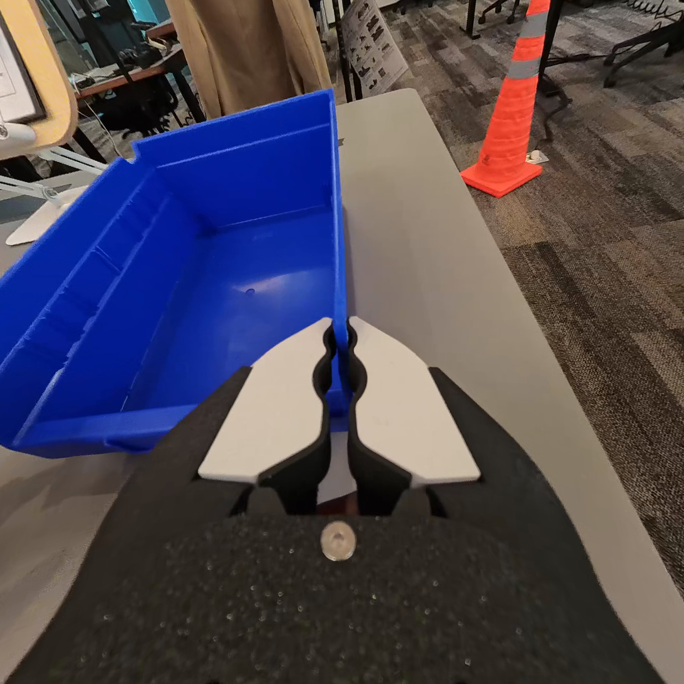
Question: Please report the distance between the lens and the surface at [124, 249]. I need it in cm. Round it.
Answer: 26 centimetres.

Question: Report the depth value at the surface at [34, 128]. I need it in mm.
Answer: 326 millimetres.

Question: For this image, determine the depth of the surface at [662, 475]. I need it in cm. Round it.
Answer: 71 centimetres.

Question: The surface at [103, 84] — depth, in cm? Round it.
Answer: 172 centimetres.

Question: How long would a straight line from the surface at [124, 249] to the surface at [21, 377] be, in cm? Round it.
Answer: 13 centimetres.

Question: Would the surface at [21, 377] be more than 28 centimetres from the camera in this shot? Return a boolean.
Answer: False

